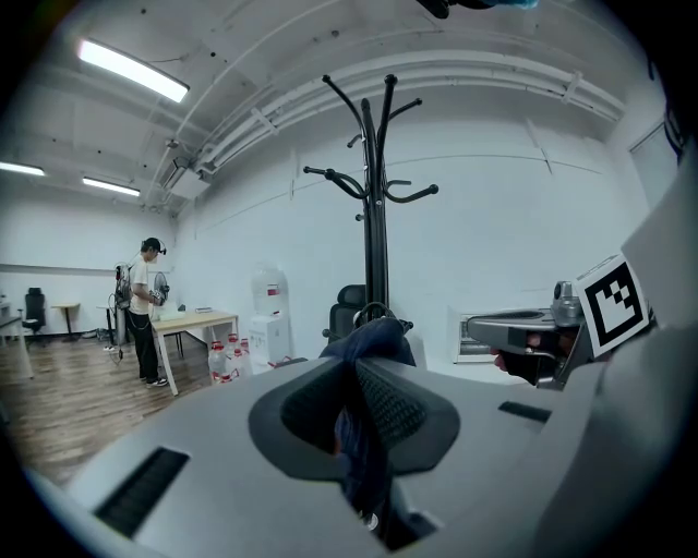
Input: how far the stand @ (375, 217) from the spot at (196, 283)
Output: 12.3 feet
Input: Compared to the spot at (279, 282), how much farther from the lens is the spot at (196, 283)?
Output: 3.3 feet
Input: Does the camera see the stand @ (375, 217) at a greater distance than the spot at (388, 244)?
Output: no
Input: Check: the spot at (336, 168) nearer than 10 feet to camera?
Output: yes
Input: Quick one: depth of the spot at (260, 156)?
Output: 6.5 feet
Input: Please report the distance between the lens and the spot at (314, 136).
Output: 5.4 feet
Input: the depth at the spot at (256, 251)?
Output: 6.1 feet
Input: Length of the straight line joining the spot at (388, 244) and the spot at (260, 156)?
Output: 7.8 feet
